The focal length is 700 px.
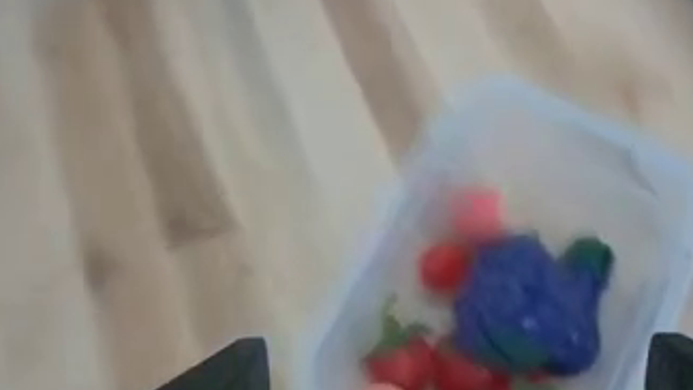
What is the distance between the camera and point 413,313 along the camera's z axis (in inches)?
13.64

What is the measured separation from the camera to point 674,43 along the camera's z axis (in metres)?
0.427

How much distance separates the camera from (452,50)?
43.1cm

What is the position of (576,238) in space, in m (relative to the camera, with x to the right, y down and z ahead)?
(0.119, 0.023, 0.351)

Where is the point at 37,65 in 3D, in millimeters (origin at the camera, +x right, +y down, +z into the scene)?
(-185, -77, 435)

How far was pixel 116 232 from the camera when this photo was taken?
1.250 ft

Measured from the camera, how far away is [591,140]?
335 mm

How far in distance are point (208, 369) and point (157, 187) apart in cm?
31.4

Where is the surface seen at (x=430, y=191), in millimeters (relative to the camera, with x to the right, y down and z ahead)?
(39, -1, 319)

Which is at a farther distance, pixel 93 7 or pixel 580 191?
pixel 93 7

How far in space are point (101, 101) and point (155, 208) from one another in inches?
3.17

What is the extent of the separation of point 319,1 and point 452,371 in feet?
0.843

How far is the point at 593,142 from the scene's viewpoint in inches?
13.15

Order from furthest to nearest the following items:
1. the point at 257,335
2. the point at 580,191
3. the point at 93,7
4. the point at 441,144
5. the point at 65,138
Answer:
the point at 93,7, the point at 65,138, the point at 580,191, the point at 257,335, the point at 441,144

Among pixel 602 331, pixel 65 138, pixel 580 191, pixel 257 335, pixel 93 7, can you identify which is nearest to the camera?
pixel 602 331

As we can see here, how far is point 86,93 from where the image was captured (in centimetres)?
42.5

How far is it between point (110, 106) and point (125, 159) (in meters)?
0.038

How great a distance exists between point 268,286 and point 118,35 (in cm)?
19.3

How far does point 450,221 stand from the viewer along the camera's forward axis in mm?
346

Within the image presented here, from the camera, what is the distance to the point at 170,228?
1.251 ft

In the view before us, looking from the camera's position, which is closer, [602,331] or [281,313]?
[602,331]

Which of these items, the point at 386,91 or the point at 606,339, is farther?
the point at 386,91

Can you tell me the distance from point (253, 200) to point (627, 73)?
237mm
